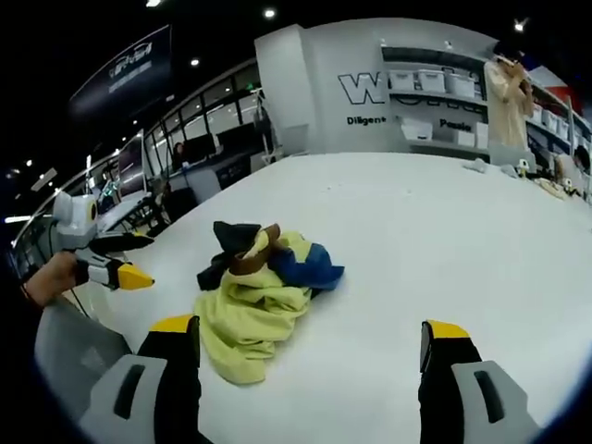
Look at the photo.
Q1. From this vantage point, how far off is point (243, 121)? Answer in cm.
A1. 320.1 centimetres.

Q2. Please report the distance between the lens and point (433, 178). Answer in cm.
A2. 54.3 centimetres.

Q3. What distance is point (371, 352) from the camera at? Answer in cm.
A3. 16.1 centimetres.

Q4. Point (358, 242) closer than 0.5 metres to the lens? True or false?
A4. True.

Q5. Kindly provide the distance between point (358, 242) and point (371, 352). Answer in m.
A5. 0.191 metres.

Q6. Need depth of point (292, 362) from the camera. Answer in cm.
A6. 16.6 centimetres.

